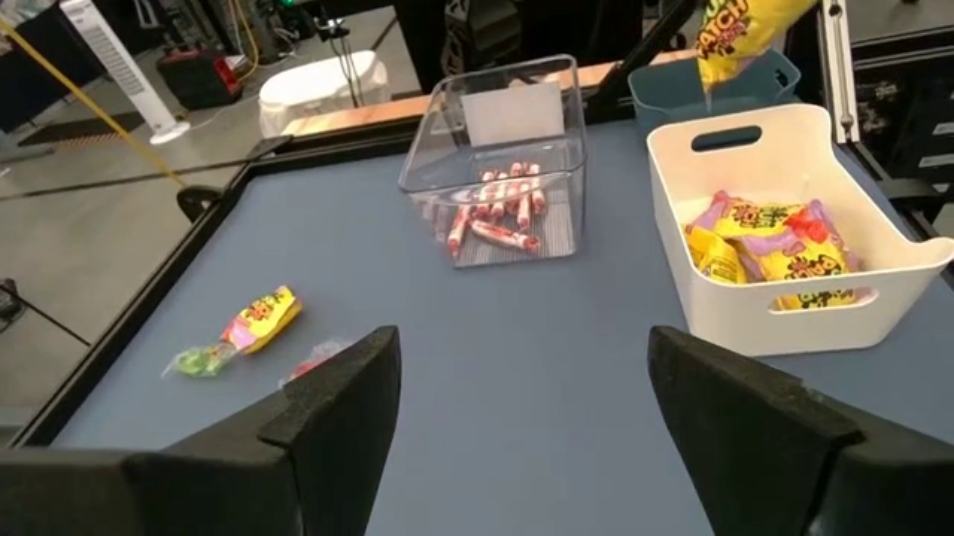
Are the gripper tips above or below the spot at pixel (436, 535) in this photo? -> above
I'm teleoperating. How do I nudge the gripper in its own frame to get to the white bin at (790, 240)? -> right: 8.3 in, then down: 1.6 in, then forward: 9.2 in
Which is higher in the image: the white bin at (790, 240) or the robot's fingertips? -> the white bin at (790, 240)
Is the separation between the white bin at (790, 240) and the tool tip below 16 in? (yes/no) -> yes
